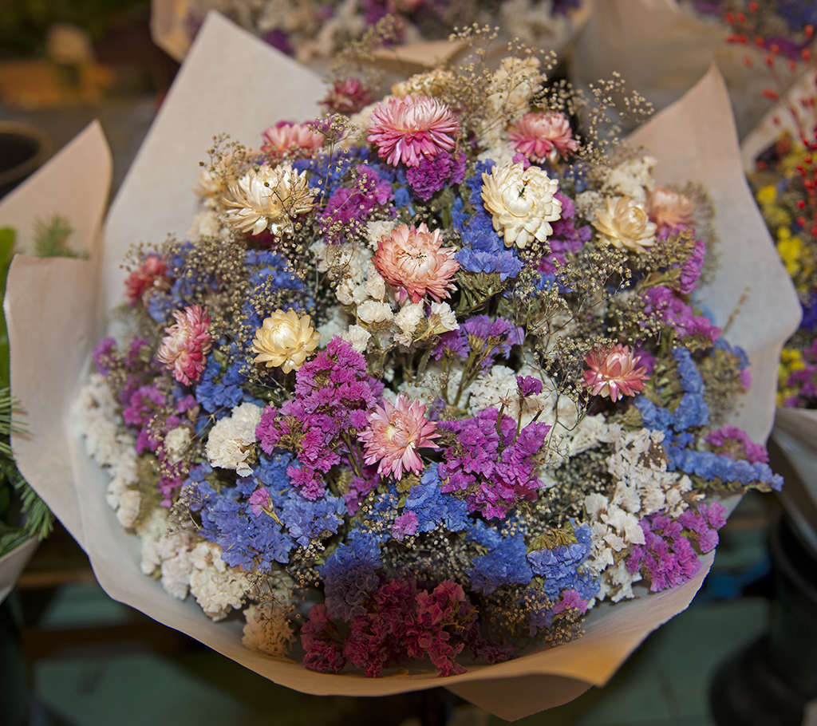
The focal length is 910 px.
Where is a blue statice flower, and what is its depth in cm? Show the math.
Pixel: (240, 528)
Endpoints: (188, 483), (284, 563)
Apparent size = √((284 - 188)² + (563 - 483)²) = 125 px
Physical size ≈ 5.9 cm
Depth = focal length · physical size / apparent size = 910 · 5.9 / 125 = 43.0 cm
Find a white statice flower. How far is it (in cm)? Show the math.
Pixel: (645, 474)
Endpoints: (613, 424), (673, 516)
Apparent size = √((673 - 613)² + (516 - 424)²) = 110 px
Physical size ≈ 5.3 cm
Depth = focal length · physical size / apparent size = 910 · 5.3 / 110 = 43.8 cm
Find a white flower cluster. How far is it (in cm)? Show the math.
Pixel: (630, 506)
Endpoints: (602, 598), (653, 432)
Apparent size = √((653 - 602)² + (598 - 432)²) = 174 px
Physical size ≈ 8.4 cm
Depth = focal length · physical size / apparent size = 910 · 8.4 / 174 = 43.9 cm
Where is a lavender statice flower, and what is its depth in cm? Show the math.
Pixel: (491, 461)
Endpoints: (441, 487), (549, 429)
Apparent size = √((549 - 441)² + (487 - 429)²) = 123 px
Physical size ≈ 5.5 cm
Depth = focal length · physical size / apparent size = 910 · 5.5 / 123 = 40.7 cm
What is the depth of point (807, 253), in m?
0.564
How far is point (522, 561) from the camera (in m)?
0.417
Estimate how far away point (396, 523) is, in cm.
40.7
